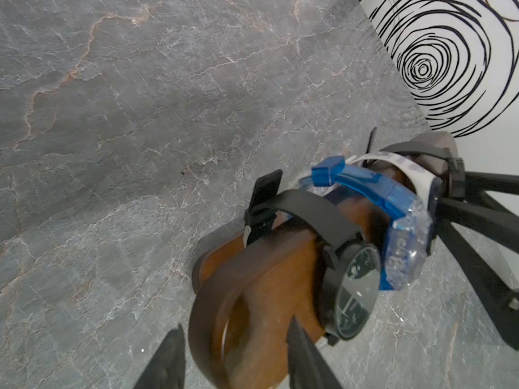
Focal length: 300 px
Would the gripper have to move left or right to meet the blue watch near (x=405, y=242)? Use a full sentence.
To center on the blue watch near (x=405, y=242), the arm must translate right.
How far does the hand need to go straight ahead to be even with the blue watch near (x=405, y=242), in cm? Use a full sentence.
Moving straight along its axis, the tool tip reaches the level of the blue watch near (x=405, y=242) after 5.3 cm.
